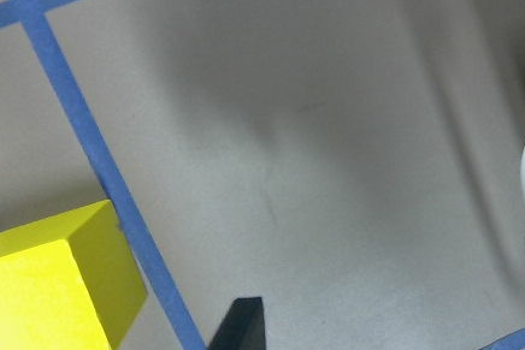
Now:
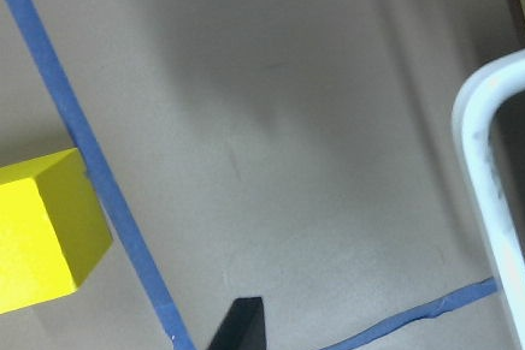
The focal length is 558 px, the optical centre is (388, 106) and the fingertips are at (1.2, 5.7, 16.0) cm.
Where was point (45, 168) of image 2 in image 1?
[77, 226]
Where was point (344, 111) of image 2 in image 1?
[383, 151]
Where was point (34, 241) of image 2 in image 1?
[68, 305]
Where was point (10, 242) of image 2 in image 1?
[44, 308]
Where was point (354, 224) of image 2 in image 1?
[397, 269]
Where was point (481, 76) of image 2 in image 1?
out of view
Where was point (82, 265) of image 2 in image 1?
[117, 325]
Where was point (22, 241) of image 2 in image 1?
[56, 305]
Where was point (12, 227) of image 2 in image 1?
[45, 291]
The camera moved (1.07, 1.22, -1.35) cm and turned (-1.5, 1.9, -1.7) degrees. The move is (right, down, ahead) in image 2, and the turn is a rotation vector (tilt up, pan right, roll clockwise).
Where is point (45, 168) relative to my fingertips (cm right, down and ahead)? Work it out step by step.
In image 1: (77, 226)
Lens distortion: small
Corrected for the turn = (77, 226) rotated by (1.5, -1.9, 1.7) degrees = (51, 203)
Parallax in y = 203 - 168 = 35 px
Pixels from centre = 203 - 106 = 97 px
Depth = (focal length * move down - pixels from centre * move ahead) / parallax = (558 * 1.22 - 97 * (-1.35)) / 35 = (680.76 - (-130.95)) / 35 = 811.71 / 35 = 23.2 cm
Right of the camera = (x - centre x) * depth / focal length = (45 - 388) * 23.2 / 558 = -14.3 cm
Down from the camera = (y - centre y) * depth / focal length = (168 - 106) * 23.2 / 558 = 2.6 cm
Offset = (right, down, depth) - fingertips = (-14.3, 2.6, 23.2) - (1.2, 5.7, 16.0) = (-15.5, -3.1, 7.2) cm
Would the fingertips close on that exact spot? no
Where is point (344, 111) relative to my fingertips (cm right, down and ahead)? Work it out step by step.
In image 1: (383, 151)
Lens distortion: small
Corrected for the turn = (383, 151) rotated by (1.5, -1.9, 1.7) degrees = (363, 136)
Parallax in y = 136 - 111 = 25 px
Pixels from centre = 136 - 106 = 30 px
Depth = (focal length * move down - pixels from centre * move ahead) / parallax = (558 * 1.22 - 30 * (-1.35)) / 25 = (680.76 - (-40.5)) / 25 = 721.26 / 25 = 28.9 cm
Right of the camera = (x - centre x) * depth / focal length = (344 - 388) * 28.9 / 558 = -2.3 cm
Down from the camera = (y - centre y) * depth / focal length = (111 - 106) * 28.9 / 558 = 0.3 cm
Offset = (right, down, depth) - fingertips = (-2.3, 0.3, 28.9) - (1.2, 5.7, 16.0) = (-3.5, -5.4, 12.9) cm
Would the fingertips close on that exact spot? no
